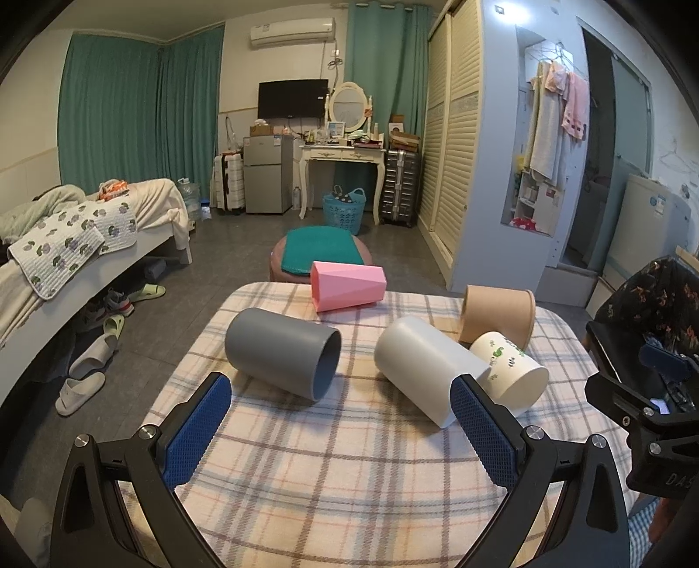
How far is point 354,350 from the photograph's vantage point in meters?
0.311

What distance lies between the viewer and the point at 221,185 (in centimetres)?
241.8

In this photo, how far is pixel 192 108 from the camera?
2.319m

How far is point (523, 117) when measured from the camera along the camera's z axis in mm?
865

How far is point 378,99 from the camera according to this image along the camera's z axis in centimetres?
208.7

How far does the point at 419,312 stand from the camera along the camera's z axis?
0.378 meters

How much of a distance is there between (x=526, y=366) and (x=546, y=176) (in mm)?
1297

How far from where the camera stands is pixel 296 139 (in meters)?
2.393

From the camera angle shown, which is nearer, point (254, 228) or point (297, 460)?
point (297, 460)

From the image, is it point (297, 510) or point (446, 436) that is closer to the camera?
point (297, 510)

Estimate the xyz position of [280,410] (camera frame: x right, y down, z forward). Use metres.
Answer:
(-0.056, 0.106, 0.236)

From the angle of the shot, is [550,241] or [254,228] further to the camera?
[254,228]

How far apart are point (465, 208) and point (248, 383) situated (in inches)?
53.65

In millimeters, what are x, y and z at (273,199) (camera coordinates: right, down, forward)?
(-652, -984, 2475)

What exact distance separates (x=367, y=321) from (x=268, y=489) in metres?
0.244

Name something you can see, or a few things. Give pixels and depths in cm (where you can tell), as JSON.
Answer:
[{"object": "gray floor", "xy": [227, 258], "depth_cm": 169.7}, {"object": "bed", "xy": [88, 236]}, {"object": "white dressing table", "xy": [343, 153], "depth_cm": 210.2}, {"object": "dark TV", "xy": [293, 98], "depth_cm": 214.7}]

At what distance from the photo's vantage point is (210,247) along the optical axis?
6.051 ft

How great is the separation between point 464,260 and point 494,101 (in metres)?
0.873
